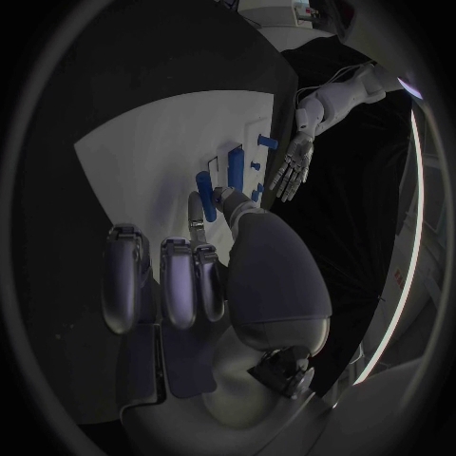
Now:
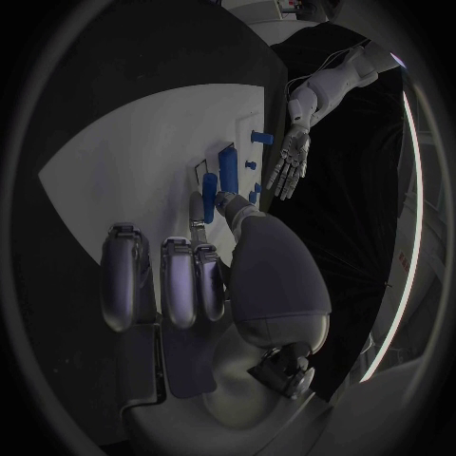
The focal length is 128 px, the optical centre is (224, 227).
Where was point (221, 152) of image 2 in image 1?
[231, 151]
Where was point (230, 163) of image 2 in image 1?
[237, 162]
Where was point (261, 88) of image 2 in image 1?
[271, 95]
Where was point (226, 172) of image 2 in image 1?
[233, 170]
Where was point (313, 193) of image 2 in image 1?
[313, 200]
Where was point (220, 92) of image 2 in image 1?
[234, 97]
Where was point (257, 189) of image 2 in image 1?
[260, 189]
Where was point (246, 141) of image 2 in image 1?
[253, 143]
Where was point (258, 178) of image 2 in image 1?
[261, 178]
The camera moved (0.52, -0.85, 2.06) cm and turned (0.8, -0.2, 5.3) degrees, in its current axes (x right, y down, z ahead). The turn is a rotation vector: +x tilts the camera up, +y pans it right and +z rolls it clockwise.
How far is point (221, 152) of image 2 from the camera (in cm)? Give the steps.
Match in image 1: (231, 151)
Lens distortion: too large to triangulate
Depth by eye ≈ 14.6 cm
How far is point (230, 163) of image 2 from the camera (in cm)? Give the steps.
Match in image 1: (237, 162)
Lens distortion: too large to triangulate
Depth by eye ≈ 15.2 cm
